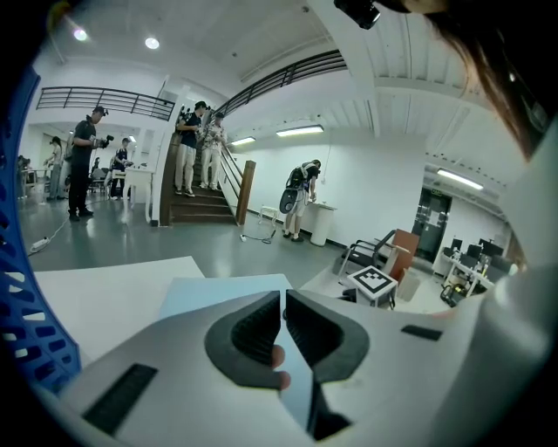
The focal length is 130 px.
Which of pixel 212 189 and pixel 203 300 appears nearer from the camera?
pixel 203 300

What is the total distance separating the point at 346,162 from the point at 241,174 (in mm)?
2186

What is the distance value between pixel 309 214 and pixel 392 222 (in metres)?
1.68

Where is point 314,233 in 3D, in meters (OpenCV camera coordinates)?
(0.639, 0.177, 2.442)

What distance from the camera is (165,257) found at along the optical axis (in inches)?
37.83

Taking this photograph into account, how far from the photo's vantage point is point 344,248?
8.188 ft

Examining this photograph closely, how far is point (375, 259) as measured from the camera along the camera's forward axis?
57.44 inches

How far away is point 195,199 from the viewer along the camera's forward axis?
220.5cm

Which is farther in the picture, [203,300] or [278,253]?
[278,253]

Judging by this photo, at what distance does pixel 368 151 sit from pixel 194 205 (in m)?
3.41

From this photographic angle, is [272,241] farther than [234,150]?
No

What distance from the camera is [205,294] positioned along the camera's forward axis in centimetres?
21.4

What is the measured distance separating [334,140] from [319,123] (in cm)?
50.7

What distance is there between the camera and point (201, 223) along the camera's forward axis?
2055 millimetres

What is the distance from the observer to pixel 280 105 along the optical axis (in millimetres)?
2012

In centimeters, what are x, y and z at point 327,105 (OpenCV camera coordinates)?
(79.7, -203.1, 171.4)

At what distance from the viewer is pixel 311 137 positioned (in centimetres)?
281.6

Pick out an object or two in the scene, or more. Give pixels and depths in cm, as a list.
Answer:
- folder (221,292): 22.9 cm
